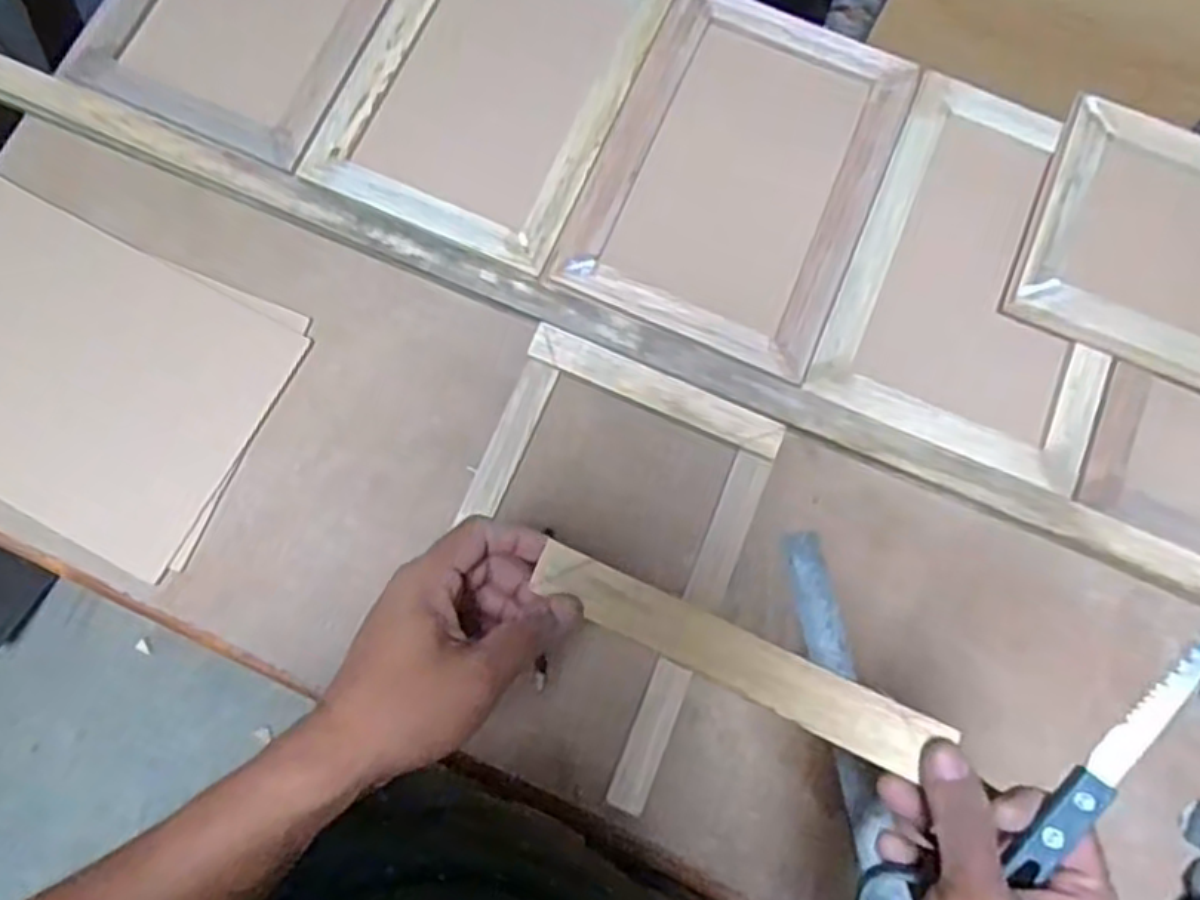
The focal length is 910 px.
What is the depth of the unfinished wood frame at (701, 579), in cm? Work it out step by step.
Edge pixels: (759, 414), (613, 809)
True size ≈ 29.7 cm
Size in the image = sqrt((759 - 613)^2 + (809 - 414)^2) = 421 px
Depth = focal length * true size / size in the image = 910 * 29.7 / 421 = 64.2 cm
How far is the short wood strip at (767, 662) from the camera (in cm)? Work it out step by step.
Edge pixels: (537, 568), (922, 749)
True size ≈ 20.4 cm
Size in the image = sqrt((922 - 537)^2 + (749 - 568)^2) = 425 px
Depth = focal length * true size / size in the image = 910 * 20.4 / 425 = 43.7 cm
